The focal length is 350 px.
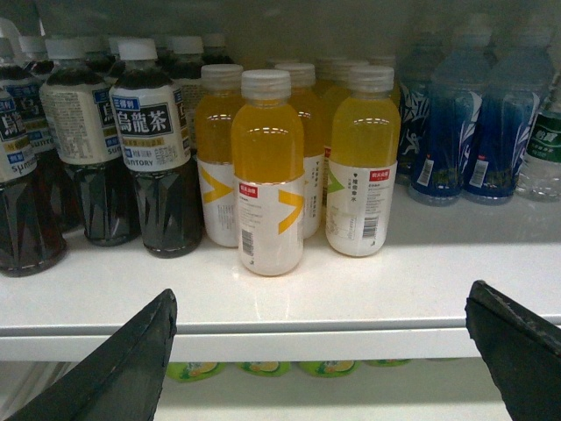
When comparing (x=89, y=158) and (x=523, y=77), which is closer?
(x=89, y=158)

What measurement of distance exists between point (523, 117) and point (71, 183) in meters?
0.526

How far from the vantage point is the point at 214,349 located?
295mm

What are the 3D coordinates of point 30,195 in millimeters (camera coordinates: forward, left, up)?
(318, 234, 25)

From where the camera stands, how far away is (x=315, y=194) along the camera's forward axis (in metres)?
0.363

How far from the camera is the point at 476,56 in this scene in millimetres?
412

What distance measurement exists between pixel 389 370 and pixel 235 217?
367mm

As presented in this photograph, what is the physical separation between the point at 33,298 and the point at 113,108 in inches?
7.40

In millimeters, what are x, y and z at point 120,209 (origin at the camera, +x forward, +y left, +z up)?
(372, 176, 13)

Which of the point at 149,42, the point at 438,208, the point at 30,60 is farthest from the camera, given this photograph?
the point at 438,208

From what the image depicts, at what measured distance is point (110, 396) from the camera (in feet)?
0.215

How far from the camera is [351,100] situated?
311mm

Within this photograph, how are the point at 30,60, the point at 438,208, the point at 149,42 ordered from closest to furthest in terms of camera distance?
the point at 149,42
the point at 30,60
the point at 438,208

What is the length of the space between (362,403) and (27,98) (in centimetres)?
53.7

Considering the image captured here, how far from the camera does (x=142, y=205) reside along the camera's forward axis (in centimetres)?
33.7

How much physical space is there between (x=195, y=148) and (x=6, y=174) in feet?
0.540

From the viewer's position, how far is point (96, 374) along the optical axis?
66mm

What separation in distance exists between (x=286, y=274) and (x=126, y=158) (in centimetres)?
18.3

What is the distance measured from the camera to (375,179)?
32.0 cm

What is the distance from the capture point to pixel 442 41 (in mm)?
451

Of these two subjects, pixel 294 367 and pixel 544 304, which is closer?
pixel 544 304

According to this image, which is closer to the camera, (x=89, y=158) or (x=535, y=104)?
(x=89, y=158)

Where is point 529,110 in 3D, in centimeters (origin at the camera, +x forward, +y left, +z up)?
(41.8, -29.4, 13.5)
